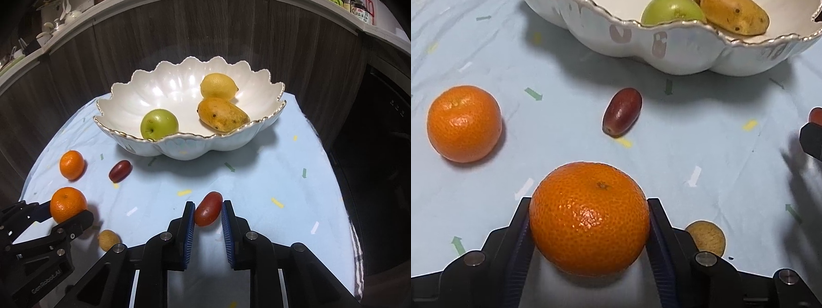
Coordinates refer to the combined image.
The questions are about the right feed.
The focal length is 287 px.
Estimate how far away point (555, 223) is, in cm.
9.1
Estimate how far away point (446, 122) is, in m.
0.138
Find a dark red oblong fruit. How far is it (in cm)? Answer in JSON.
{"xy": [622, 112], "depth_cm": 16.6}
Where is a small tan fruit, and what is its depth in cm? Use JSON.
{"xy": [707, 237], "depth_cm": 11.7}
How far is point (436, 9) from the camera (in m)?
0.262
